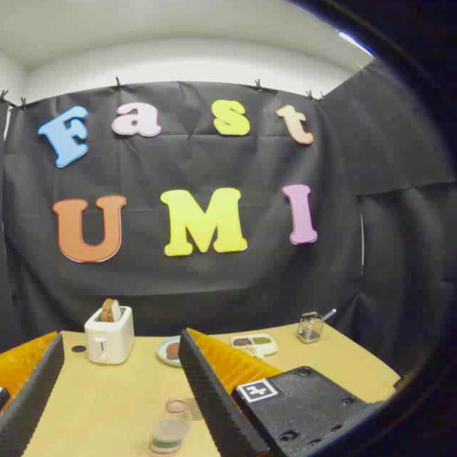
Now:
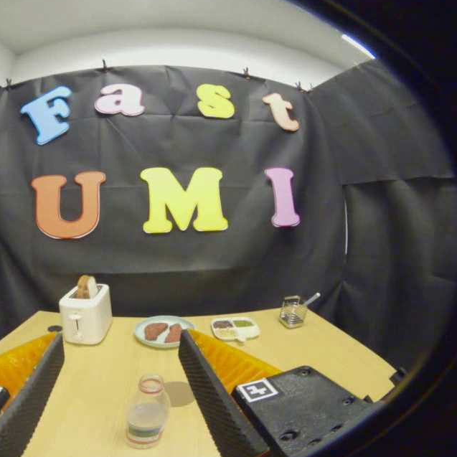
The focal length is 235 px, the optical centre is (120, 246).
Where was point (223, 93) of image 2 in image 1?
[238, 109]
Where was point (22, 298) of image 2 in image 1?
[46, 319]
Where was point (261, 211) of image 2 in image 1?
[279, 229]
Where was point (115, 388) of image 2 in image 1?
[139, 407]
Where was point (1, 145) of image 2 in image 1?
[20, 168]
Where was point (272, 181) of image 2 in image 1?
[290, 199]
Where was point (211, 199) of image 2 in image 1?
[230, 219]
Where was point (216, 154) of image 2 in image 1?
[233, 173]
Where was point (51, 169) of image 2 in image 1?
[72, 193]
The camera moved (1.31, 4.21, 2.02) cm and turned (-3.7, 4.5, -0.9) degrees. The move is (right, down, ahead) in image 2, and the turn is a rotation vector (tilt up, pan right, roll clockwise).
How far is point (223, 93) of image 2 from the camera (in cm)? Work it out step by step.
Match in image 1: (238, 109)
Lens distortion: too large to triangulate
Depth by eye ≈ 85.2 cm
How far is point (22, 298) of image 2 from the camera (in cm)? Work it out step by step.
Match in image 1: (46, 319)
Lens distortion: too large to triangulate
Depth by eye ≈ 94.7 cm
